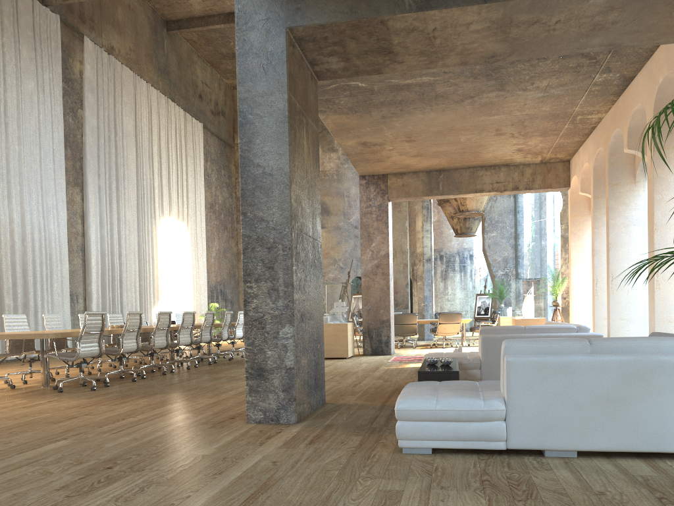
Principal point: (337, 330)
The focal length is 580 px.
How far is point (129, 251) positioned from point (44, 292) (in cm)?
414

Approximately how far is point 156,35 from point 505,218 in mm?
13472

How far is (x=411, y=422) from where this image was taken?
3.69 m

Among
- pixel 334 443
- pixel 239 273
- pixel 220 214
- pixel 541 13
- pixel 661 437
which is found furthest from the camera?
pixel 239 273

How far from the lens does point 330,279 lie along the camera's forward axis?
1036 inches

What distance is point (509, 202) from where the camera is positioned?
17967 millimetres

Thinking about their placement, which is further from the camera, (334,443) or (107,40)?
(107,40)

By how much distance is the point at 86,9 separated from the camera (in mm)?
16184

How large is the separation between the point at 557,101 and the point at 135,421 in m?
7.08

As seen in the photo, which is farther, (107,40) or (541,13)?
(107,40)

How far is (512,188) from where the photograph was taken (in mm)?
11775

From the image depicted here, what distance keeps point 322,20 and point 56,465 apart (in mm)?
3884

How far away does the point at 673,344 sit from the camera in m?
3.49

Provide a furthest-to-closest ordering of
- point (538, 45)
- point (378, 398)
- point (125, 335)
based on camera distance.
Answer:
point (125, 335) > point (378, 398) > point (538, 45)

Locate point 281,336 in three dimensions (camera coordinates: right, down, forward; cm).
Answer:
(-47, 4, 484)

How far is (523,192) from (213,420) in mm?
9131

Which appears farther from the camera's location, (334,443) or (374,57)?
(374,57)

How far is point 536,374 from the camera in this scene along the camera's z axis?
3.54 metres

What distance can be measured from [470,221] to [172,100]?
11690 mm

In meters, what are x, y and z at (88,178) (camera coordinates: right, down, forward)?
(-6.82, -4.18, 15.87)

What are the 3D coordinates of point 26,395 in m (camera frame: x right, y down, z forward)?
(-3.82, 0.79, 7.11)

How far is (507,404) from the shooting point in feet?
11.8

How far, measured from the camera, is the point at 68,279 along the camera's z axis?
15.0 metres
